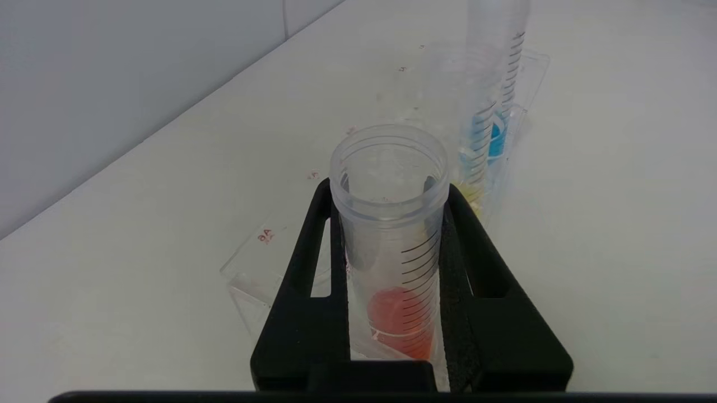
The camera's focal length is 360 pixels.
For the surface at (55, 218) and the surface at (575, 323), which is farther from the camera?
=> The surface at (55, 218)
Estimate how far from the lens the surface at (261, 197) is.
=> Approximately 255 millimetres
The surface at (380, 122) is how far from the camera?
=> Approximately 317 millimetres
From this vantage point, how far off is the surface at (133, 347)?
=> Approximately 183 millimetres
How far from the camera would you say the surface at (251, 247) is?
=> Approximately 225 millimetres
